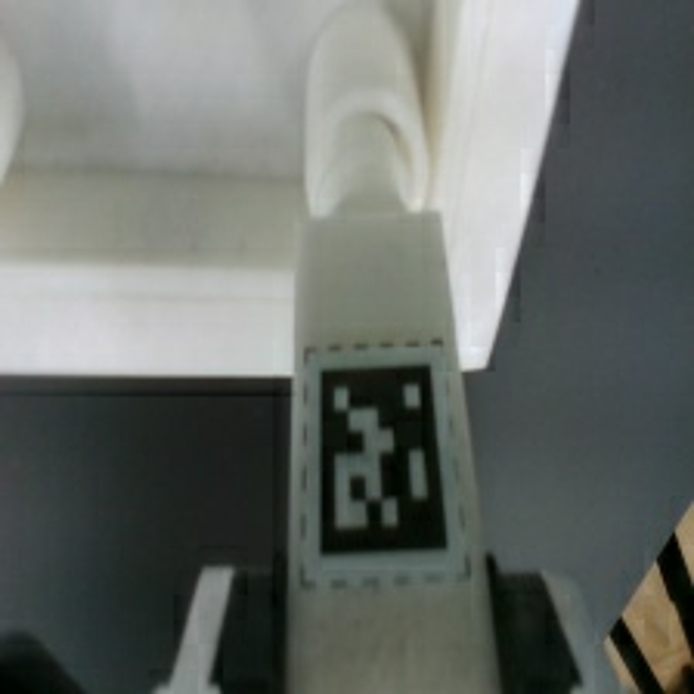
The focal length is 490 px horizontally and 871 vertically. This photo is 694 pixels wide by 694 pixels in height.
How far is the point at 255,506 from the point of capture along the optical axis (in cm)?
24.5

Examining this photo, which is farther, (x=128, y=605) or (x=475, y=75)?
(x=128, y=605)

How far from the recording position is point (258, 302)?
149 millimetres

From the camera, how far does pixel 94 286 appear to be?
14.3 cm

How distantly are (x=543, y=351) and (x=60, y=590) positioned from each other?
0.257 meters

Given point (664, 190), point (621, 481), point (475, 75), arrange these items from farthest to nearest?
point (621, 481)
point (664, 190)
point (475, 75)

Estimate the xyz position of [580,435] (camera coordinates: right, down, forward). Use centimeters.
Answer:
(11.0, 2.5, 23.7)

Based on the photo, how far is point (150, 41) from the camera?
14.0 cm

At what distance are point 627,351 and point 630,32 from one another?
0.091 meters

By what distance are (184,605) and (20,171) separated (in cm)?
17.4

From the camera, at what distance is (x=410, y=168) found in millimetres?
129

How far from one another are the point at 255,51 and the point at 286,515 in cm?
14.4

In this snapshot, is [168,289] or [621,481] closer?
[168,289]

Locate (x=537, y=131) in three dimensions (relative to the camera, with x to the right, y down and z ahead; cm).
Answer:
(4.9, -3.1, 12.9)

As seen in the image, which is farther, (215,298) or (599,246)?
(599,246)

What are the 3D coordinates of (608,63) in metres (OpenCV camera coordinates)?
(0.081, -0.049, 0.155)

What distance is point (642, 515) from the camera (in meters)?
0.275

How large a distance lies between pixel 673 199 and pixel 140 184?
18.6cm

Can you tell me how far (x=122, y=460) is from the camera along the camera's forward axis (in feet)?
0.728

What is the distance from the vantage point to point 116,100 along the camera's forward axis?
0.480 feet

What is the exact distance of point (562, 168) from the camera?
171mm

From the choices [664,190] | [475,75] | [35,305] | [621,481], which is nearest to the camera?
[475,75]

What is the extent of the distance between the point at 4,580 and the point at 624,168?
0.311m
